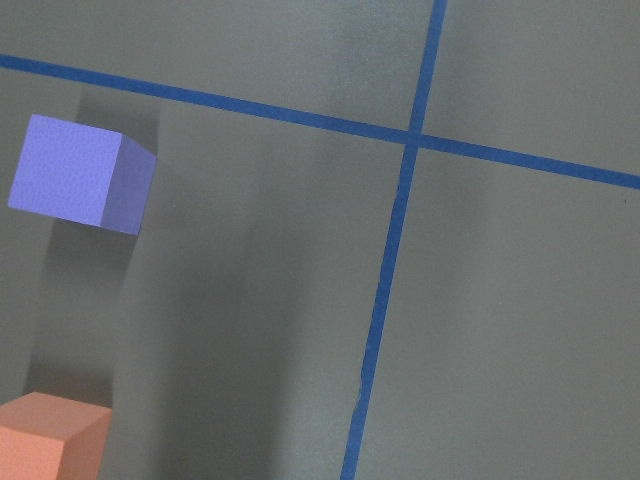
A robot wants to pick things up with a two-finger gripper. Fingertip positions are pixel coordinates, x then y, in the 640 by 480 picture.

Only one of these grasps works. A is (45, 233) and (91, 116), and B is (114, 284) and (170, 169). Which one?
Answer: A

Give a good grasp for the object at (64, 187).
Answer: [[60, 235], [119, 123]]

